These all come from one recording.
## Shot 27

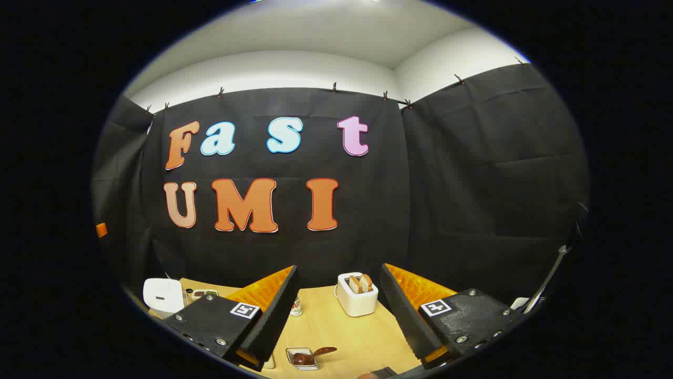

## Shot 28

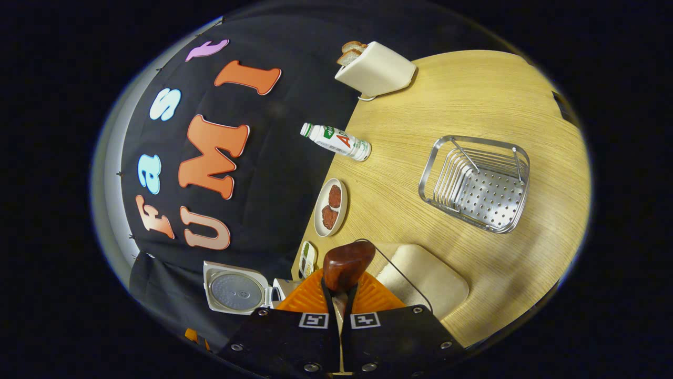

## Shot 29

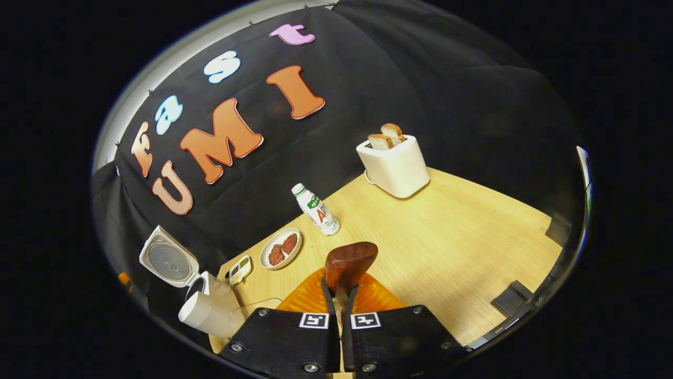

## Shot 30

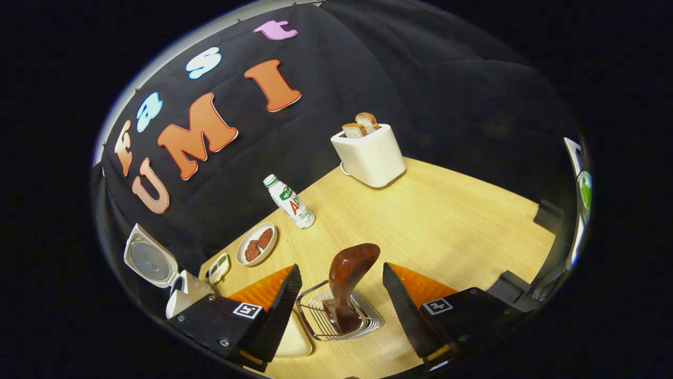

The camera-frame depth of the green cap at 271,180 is 16 inches.
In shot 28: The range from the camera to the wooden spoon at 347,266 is 4 inches.
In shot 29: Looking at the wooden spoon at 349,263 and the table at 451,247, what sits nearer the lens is the wooden spoon.
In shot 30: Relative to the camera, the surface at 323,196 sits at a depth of 23 inches.
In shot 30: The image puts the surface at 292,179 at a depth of 29 inches.
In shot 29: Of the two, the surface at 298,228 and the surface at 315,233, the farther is the surface at 298,228.
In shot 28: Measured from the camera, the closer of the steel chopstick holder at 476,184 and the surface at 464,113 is the steel chopstick holder at 476,184.
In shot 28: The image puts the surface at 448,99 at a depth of 9 inches.
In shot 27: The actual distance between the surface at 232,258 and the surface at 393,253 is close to 37 inches.
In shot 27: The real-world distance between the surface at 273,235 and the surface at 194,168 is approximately 24 inches.
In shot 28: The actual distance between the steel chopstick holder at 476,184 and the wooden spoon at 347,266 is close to 8 inches.
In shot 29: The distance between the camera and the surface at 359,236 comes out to 17 inches.
